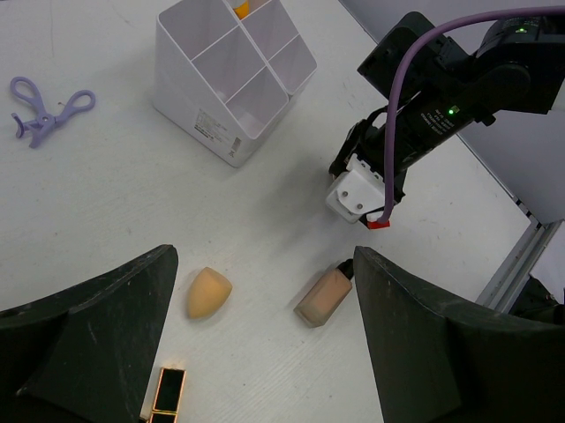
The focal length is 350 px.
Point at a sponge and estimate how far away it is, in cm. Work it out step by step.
Pixel: (210, 288)
Opposite edges: (191, 317), (220, 274)
Size in pixels = √((220 − 191)² + (317 − 274)²) = 52 px
True size ≈ 5.2 cm
Distance = focal length × true size ÷ size in pixels = 350 × 5.2 ÷ 52 = 35.0 cm
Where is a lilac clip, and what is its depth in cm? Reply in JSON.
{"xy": [46, 122], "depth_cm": 38.5}
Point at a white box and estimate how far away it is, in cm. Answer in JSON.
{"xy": [230, 74], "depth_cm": 46.1}
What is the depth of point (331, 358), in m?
0.406
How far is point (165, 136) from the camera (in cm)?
44.4
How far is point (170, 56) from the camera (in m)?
0.369
